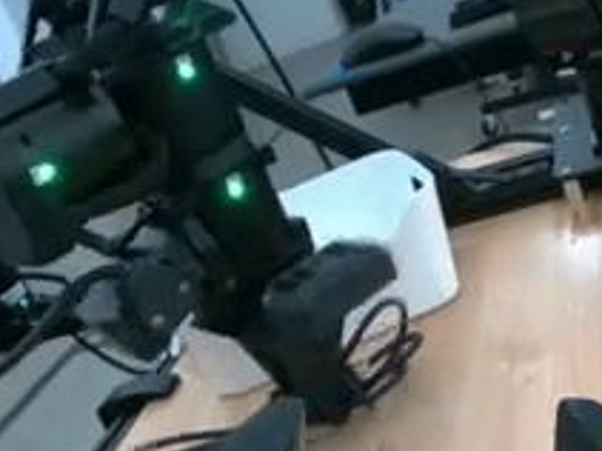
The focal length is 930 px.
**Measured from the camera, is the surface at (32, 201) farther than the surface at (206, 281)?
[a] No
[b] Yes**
a

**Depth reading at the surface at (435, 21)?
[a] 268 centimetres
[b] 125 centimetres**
b

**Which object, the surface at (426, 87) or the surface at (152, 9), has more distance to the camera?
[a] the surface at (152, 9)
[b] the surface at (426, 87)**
b

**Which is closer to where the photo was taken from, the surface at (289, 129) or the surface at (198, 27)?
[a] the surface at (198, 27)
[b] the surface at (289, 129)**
a

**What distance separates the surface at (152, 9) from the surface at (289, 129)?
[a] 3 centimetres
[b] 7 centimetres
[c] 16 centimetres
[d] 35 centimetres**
d

